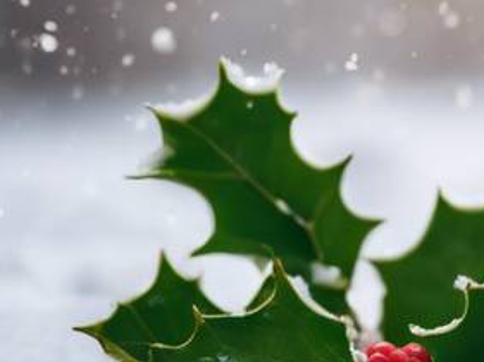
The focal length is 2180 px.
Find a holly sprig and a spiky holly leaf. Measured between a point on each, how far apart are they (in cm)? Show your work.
Holly sprig: pixel (431, 316), depth ≈ 52.9 cm
Spiky holly leaf: pixel (262, 185), depth ≈ 53.0 cm
Offset across the image ≈ 5.2 cm
Depth offset = 53.0 - 52.9 = 0.1 cm
Straight-line distance = √(offset across the image² + depth offset²) = √(5.2² + 0.1²) = 5.2 cm
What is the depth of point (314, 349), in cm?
48.7
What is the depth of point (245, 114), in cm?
52.3
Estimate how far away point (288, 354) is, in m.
0.487
